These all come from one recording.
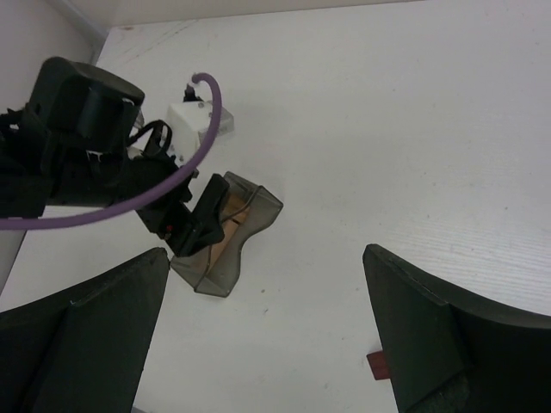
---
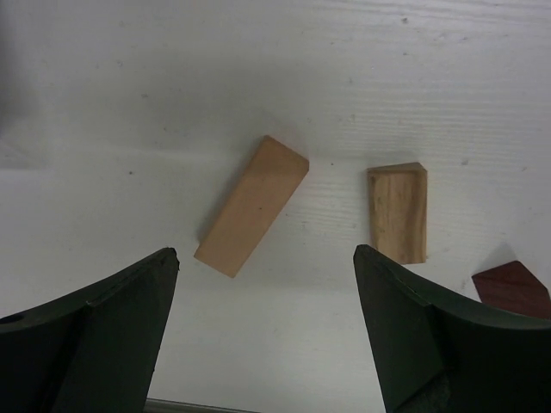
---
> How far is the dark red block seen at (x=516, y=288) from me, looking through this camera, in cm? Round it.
The dark red block seen at (x=516, y=288) sits about 20 centimeters away.
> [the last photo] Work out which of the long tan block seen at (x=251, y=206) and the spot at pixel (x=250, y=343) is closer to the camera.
The long tan block seen at (x=251, y=206) is nearer.
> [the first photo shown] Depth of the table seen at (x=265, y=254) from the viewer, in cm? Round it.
That's 49 centimeters.
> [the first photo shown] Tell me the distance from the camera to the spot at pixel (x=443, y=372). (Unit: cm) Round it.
Somewhere near 8 centimeters.
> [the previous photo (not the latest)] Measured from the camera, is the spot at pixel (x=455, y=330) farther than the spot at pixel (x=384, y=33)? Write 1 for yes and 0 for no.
0
